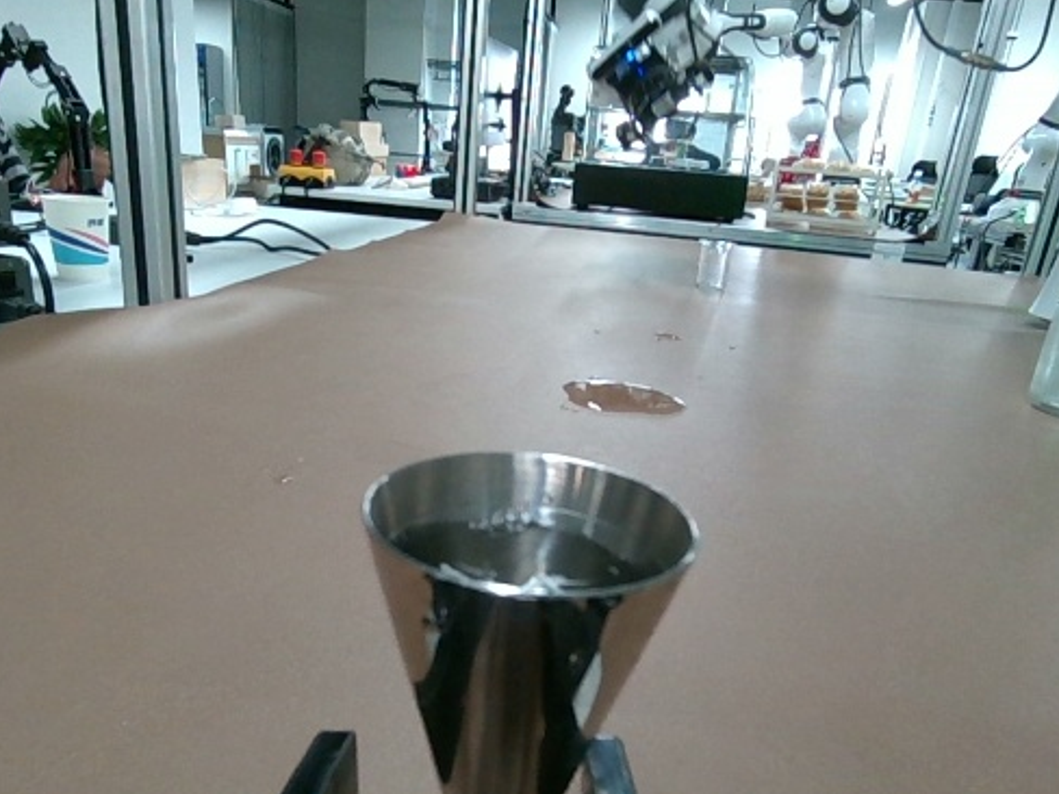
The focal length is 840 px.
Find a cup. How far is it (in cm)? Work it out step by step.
Location: (74, 218)
Endpoints: (75, 195), (79, 277)
Size in pixels = sqrt((79 - 75)^2 + (277 - 195)^2) = 82 px
Real size ≈ 8.5 cm
Distance from the camera = focal length * real size / size in pixels = 840 * 8.5 / 82 = 87.1 cm
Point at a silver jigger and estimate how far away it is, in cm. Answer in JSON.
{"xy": [528, 567], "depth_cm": 12.7}
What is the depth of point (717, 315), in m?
0.96
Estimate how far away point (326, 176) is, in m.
2.45
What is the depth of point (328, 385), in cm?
58.0
